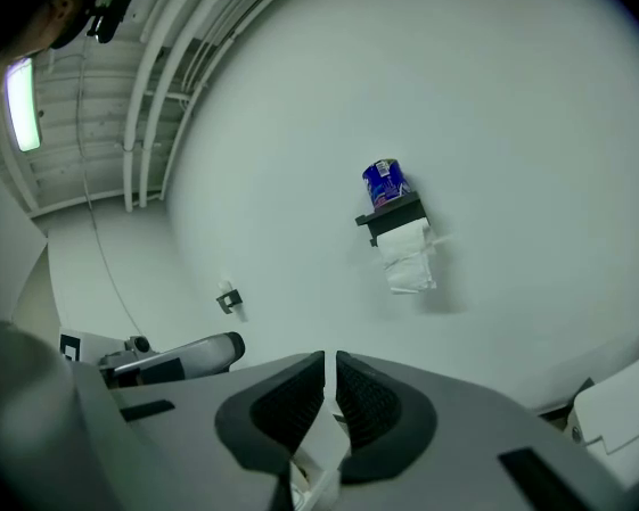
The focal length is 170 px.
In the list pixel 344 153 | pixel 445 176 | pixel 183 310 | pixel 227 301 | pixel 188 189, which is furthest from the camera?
pixel 183 310

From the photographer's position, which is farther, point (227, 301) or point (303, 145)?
point (227, 301)

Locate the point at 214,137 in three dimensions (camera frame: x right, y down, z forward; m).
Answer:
(-0.673, -0.756, 0.903)

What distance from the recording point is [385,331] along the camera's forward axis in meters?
0.561

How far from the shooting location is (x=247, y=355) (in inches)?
51.90

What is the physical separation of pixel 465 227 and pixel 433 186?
0.461ft

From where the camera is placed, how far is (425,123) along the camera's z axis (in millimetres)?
361

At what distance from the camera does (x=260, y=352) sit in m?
1.154

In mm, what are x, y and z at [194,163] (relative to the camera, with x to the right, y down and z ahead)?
(-990, -732, 1127)

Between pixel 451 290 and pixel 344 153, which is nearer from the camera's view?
pixel 451 290

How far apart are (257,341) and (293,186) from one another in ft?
3.488

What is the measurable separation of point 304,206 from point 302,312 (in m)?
0.472

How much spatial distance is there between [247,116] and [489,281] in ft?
3.900

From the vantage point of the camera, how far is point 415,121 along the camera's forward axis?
374 mm

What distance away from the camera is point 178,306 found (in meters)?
1.634

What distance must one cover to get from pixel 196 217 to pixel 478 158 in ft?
5.566

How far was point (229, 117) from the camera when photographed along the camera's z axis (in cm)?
79.2

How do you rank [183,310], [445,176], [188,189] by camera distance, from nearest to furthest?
[445,176], [188,189], [183,310]

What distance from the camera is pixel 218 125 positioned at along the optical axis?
2.841 feet

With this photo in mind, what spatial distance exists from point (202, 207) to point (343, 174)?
1.137 meters

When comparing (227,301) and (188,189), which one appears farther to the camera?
(188,189)

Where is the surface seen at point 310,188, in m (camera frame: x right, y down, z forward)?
(-0.035, -0.245, 0.611)

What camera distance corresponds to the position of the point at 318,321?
2.410ft
